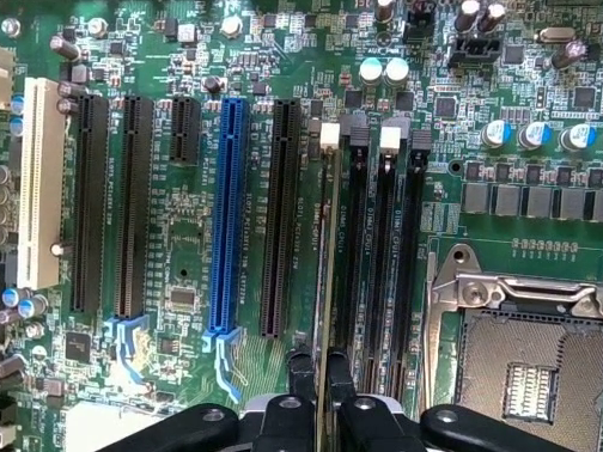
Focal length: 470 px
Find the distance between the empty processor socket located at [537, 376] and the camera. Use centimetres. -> The empty processor socket located at [537, 376] sits about 17.1 cm away.
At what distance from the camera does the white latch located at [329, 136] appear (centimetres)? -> Around 16.2 cm.
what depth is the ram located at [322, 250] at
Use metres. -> Close to 0.181 m.
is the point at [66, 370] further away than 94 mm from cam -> yes
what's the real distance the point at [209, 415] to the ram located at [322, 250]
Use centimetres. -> 9.1 cm
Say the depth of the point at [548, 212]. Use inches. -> The point at [548, 212] sits about 6.5 in away.
